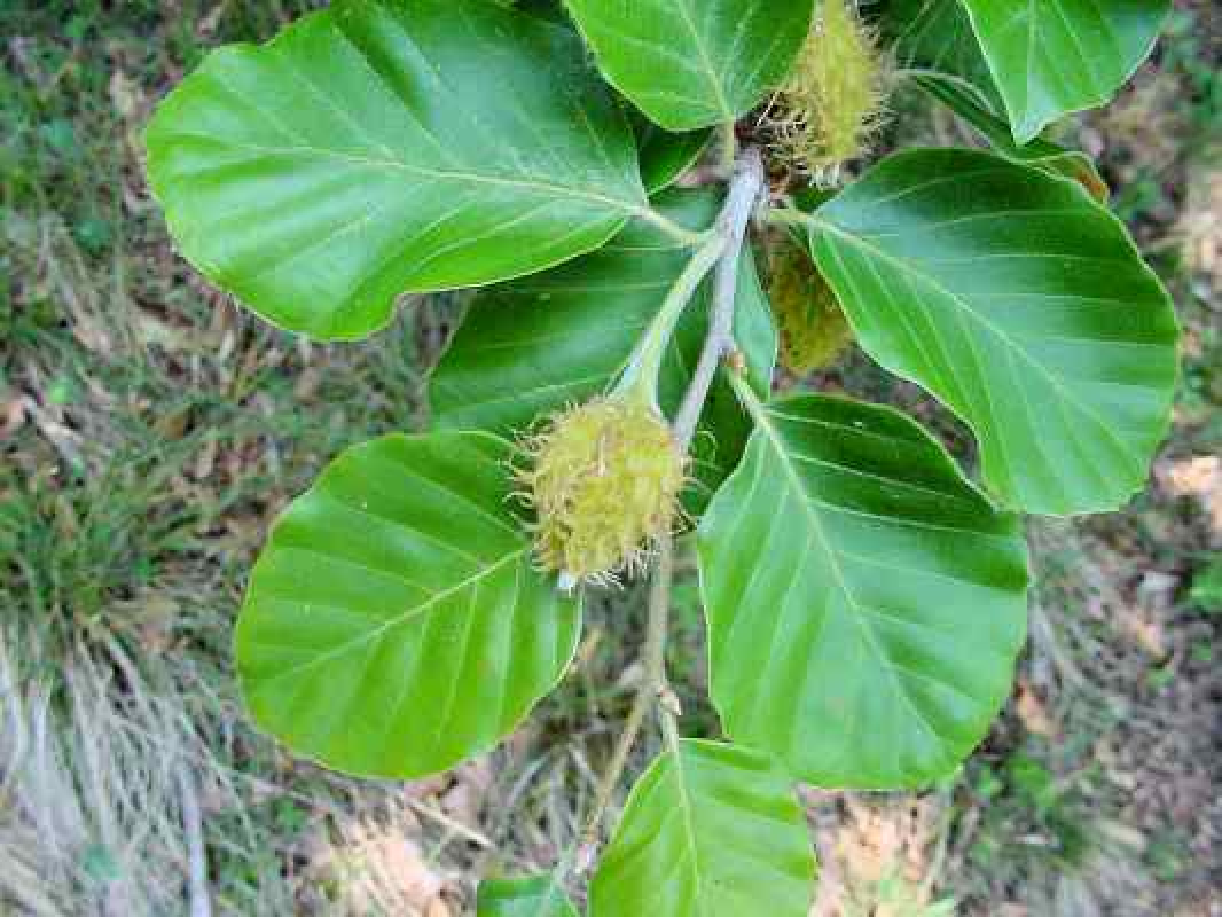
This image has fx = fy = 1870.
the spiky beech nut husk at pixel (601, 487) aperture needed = 1.9 centimeters
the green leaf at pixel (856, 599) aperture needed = 4.5 centimeters
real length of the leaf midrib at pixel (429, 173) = 6.4 centimeters
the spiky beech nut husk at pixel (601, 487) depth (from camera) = 23.3 centimeters
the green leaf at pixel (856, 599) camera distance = 26.1 centimeters
